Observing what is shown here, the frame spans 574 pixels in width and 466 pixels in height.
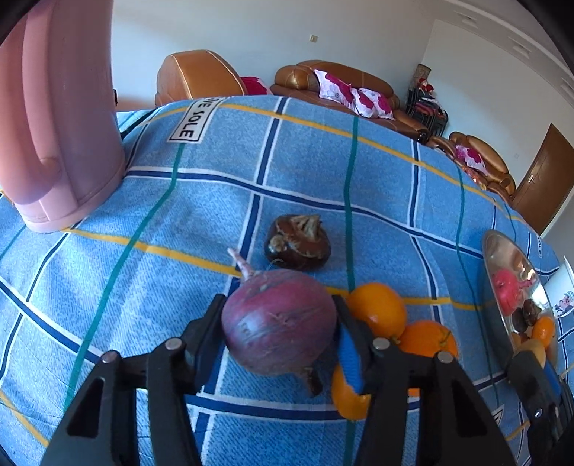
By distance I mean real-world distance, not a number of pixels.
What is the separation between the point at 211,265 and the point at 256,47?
2.491m

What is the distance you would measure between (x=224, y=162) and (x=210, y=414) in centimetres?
18.3

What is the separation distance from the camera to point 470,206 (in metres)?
0.216

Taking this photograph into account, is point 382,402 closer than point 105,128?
Yes

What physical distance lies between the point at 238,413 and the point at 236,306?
0.194 feet

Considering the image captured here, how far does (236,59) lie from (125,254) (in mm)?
2396

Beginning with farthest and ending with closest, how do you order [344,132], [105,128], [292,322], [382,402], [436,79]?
[436,79] > [344,132] > [105,128] > [292,322] > [382,402]

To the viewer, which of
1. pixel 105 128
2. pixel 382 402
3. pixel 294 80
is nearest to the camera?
pixel 382 402

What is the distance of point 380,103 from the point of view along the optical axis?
7.552 ft

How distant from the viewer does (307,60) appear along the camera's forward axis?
206.3 cm

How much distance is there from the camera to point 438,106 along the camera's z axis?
268.7cm

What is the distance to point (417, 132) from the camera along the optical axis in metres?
2.574

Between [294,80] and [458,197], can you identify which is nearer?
[458,197]

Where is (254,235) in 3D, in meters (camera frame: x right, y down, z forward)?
(-0.023, 0.002, 0.164)

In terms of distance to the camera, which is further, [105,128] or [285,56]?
[285,56]

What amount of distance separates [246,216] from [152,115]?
0.649ft

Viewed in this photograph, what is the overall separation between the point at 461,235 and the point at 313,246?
0.212 m

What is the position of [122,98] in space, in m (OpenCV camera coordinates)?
(-1.455, -1.250, 1.382)

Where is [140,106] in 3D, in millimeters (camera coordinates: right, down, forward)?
(-1344, -1205, 1549)

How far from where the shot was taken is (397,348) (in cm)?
7.0

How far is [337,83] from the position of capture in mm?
1887

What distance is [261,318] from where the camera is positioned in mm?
80

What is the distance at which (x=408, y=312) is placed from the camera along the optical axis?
0.482 ft
